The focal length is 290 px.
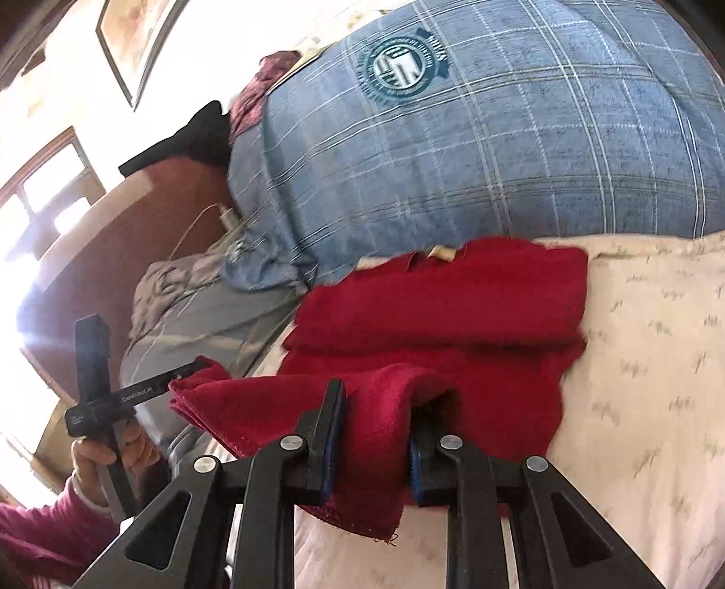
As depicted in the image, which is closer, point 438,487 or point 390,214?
point 438,487

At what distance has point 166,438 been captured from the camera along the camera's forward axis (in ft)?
1.156

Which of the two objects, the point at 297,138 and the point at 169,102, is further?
the point at 169,102

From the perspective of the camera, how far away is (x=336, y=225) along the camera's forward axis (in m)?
0.508

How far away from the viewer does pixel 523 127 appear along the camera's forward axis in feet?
0.918

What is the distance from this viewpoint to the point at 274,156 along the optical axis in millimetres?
538

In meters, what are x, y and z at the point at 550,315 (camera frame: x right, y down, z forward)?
(0.156, 0.015, 0.202)

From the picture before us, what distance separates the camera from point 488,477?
57 mm

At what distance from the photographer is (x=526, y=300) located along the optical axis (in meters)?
0.232

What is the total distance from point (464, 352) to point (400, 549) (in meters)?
0.173

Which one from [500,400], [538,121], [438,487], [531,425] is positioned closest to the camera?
[438,487]

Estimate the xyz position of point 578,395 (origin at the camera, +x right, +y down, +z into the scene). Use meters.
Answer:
(0.159, 0.072, 0.159)

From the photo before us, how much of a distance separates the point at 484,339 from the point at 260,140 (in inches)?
22.80

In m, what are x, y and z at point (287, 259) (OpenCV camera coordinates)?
(-0.155, -0.073, 0.580)

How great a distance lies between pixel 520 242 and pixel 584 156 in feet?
0.492

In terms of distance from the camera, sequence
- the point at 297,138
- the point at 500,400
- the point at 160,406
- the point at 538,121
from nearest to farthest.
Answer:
the point at 500,400 < the point at 538,121 < the point at 160,406 < the point at 297,138

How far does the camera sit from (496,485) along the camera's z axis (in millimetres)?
57

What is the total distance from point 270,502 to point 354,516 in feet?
0.166

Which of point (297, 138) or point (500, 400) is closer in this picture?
point (500, 400)

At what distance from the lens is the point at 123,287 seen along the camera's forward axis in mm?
523

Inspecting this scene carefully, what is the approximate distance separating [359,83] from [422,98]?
114 millimetres

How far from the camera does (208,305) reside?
530 millimetres

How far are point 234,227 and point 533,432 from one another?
2.542ft
